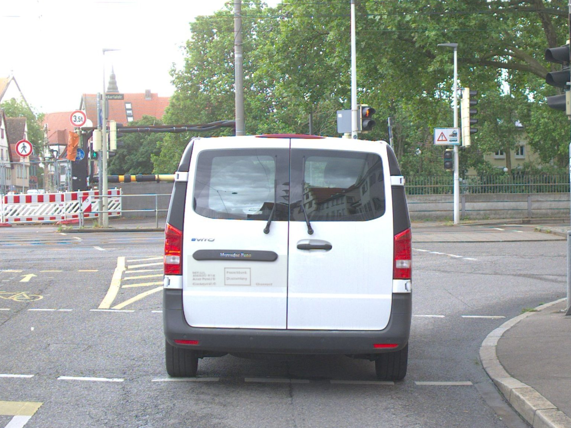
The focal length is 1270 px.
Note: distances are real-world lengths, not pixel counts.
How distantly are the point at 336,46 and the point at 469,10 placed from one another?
8990 millimetres

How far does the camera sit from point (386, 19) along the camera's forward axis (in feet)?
125

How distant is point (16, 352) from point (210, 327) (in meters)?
2.89

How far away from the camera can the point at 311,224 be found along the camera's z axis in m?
8.88

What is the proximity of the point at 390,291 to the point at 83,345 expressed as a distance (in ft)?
12.6

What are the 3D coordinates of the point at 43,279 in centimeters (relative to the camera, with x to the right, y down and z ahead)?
(-350, 94, 1839)

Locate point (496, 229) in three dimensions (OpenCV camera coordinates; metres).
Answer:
(5.28, 0.39, 31.72)

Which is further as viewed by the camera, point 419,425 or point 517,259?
point 517,259

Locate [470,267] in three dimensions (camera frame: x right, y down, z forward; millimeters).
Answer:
(3108, 894, 21303)

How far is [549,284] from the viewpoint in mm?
18858

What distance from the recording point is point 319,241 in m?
8.75

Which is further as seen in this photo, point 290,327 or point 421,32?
point 421,32

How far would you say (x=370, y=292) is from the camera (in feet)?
28.9

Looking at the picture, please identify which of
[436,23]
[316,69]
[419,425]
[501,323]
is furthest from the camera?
[316,69]

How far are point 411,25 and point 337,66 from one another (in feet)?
9.61

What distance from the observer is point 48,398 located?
8.82 m

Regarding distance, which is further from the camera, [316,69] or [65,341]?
[316,69]

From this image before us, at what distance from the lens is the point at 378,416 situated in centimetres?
842

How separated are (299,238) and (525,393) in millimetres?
1897

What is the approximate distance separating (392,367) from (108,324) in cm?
488

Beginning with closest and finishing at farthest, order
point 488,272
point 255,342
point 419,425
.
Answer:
1. point 419,425
2. point 255,342
3. point 488,272

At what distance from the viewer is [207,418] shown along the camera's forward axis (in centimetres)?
826

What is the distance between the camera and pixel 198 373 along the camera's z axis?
31.1ft
